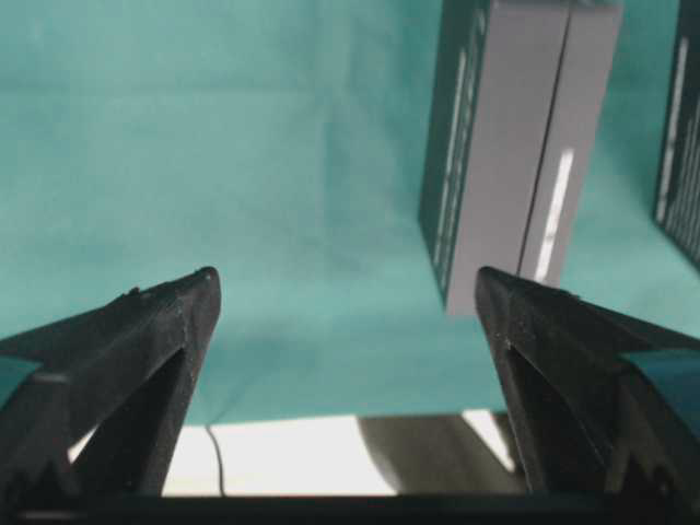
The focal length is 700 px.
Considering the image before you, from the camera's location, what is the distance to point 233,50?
34.2cm

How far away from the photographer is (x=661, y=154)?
392mm

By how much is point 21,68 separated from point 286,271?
0.578 ft

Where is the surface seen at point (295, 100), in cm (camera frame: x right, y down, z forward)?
(-2.2, -8.1, 35.8)

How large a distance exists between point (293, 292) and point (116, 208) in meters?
0.113

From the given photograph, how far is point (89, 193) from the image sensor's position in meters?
0.376

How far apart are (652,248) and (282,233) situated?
0.742 ft

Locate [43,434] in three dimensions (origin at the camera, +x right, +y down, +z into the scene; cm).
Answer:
(-4.0, 2.4, 9.4)

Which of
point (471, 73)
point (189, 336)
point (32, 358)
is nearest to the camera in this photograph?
point (32, 358)

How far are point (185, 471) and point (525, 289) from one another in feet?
1.323

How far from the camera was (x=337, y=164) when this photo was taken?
379 mm

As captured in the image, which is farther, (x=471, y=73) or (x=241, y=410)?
(x=241, y=410)

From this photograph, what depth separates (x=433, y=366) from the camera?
0.461m

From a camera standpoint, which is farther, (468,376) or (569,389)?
(468,376)

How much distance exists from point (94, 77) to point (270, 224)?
0.120 m

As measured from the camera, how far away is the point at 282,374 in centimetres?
45.4

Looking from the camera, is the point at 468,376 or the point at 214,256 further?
the point at 468,376

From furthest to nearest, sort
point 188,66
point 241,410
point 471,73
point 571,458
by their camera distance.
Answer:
point 241,410, point 188,66, point 471,73, point 571,458

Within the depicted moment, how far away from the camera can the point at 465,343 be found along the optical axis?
17.81 inches

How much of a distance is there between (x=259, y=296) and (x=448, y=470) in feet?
0.656

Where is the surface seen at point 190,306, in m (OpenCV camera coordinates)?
(-0.032, 0.011, 0.153)

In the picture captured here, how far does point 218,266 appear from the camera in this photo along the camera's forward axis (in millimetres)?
407

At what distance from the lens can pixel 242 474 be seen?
19.37 inches
